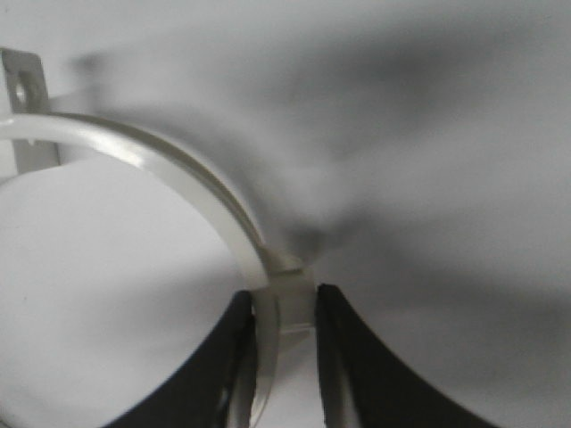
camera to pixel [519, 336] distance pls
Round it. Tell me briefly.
Along the camera's viewing axis, pixel [519, 336] is 14 cm out.
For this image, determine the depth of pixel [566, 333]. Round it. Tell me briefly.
Pixel [566, 333] sits 14 cm from the camera.
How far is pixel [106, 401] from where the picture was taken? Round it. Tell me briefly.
Measured from the camera, pixel [106, 401] is 16 cm away.
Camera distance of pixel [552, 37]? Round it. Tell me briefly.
The depth at pixel [552, 37] is 13 cm.
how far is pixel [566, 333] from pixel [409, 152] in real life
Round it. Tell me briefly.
Between pixel [409, 152] and pixel [566, 333], the distance is 8 cm.
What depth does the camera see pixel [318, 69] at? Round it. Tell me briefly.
Pixel [318, 69] appears at a camera distance of 13 cm.
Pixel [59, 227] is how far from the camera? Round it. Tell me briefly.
The camera sees pixel [59, 227] at a depth of 15 cm.
